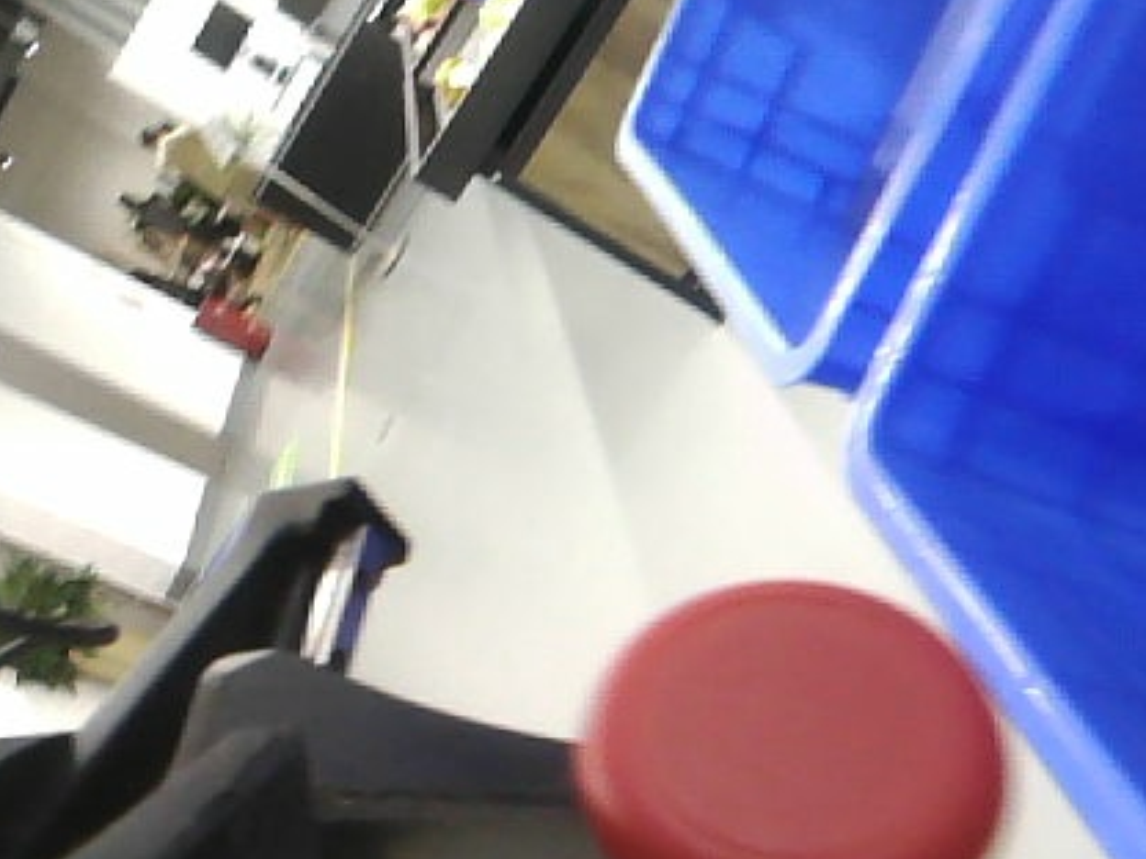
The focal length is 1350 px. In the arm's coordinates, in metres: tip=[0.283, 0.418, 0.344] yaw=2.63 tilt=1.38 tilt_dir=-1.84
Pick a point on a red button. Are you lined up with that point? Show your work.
Red button: pixel (789, 755)
Where the gripper would land if lowered vertically: (745, 814)
Offset right in the picture ≈ 0.003 m
Offset up in the picture ≈ 0.004 m
Picture right, in the arm's axes = (cos(yaw), sin(yaw)) = (cos(2.63), sin(2.63)) = (-0.872, 0.490)
Picture up, in the arm's axes = (-sin(yaw), cos(yaw)) = (-0.490, -0.872)
Move = offset right × picture right + offset up × picture up = 0.003 × (-0.872, 0.490) + 0.004 × (-0.490, -0.872) = (-0.005, -0.002) m
New position = tip + move = (0.283, 0.418) + (-0.005, -0.002) = (0.278, 0.416) m
Length of the move = √((-0.005)² + (-0.002)²) = 0.005 m
Lined up (within 0.02 m)? 0.005 < 0.02, so yes
